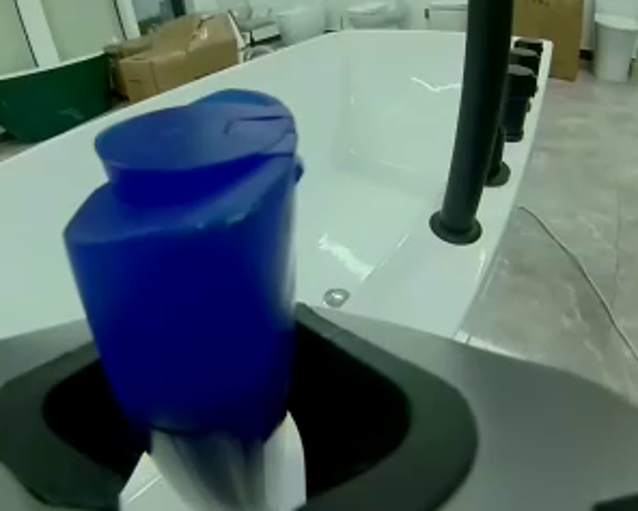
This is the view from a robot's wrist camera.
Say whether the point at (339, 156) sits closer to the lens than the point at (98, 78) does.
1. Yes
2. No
1. Yes

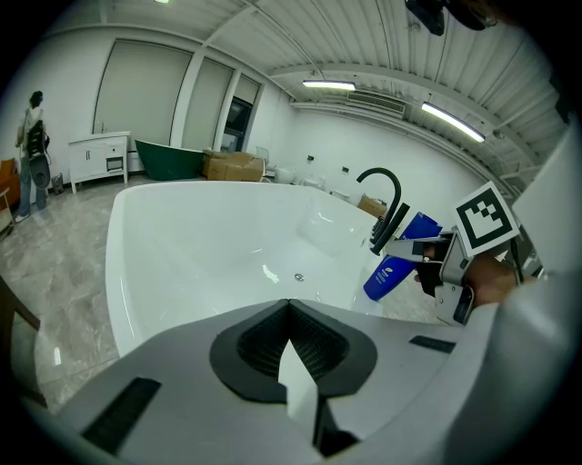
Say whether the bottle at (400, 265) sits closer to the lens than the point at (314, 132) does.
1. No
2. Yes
2. Yes

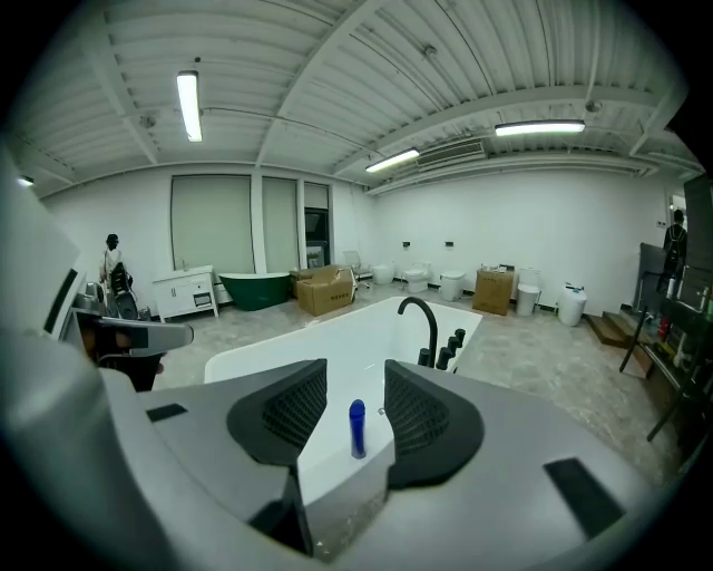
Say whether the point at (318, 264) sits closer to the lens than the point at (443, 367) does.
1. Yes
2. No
2. No

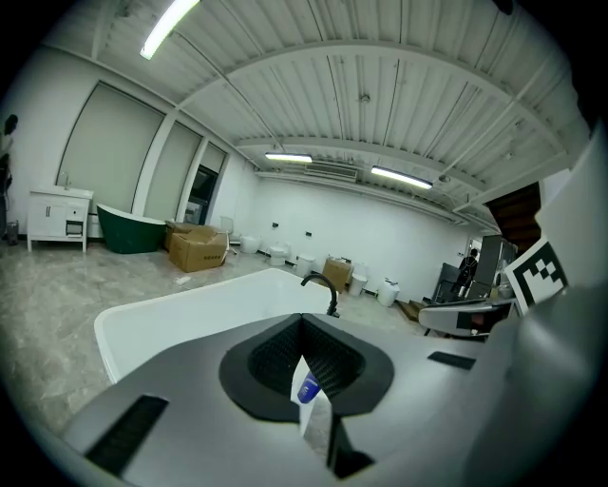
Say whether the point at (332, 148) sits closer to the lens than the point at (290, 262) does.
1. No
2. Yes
2. Yes

